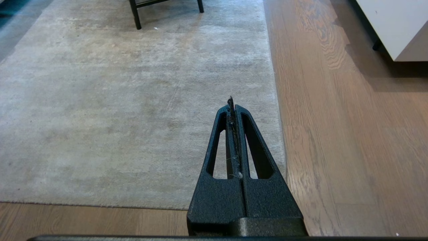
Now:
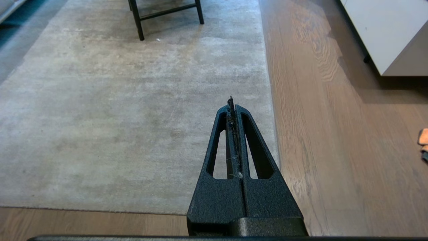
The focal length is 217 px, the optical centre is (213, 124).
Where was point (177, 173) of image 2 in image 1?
[174, 165]
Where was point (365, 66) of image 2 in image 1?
[374, 53]
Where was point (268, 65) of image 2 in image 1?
[271, 53]
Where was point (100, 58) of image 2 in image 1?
[95, 47]
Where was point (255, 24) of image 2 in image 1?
[257, 13]
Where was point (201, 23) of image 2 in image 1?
[201, 12]
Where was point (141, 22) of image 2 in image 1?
[138, 10]
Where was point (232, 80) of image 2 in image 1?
[233, 69]
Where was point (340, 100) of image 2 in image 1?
[349, 88]
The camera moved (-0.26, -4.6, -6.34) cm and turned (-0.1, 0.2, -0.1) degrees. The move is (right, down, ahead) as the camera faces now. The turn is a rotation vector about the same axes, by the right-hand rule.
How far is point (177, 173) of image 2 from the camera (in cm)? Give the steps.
Match in image 1: (174, 165)
Lens distortion: small
With the camera's turn undone = (174, 165) rotated by (0.1, -0.2, 0.1) degrees = (173, 165)
Parallax in y = 165 − 173 = -8 px, too small to triangulate
Estimated depth ≈ 85.6 cm
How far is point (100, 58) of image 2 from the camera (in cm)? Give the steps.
Match in image 1: (95, 47)
Lens distortion: small
With the camera's turn undone = (95, 47) rotated by (0.1, -0.2, 0.1) degrees = (94, 46)
Parallax in y = 46 − 58 = -12 px
Pixels from centre = 46 − 124 = -78 px
Depth = (focal length × move down − pixels from centre × move ahead) ÷ parallax = (217 × (-4.6) − (-78) × (-6.34)) ÷ (-12) = (-998.2 − 494.52) ÷ (-12) = -1492.72 ÷ (-12) = 124.4 cm
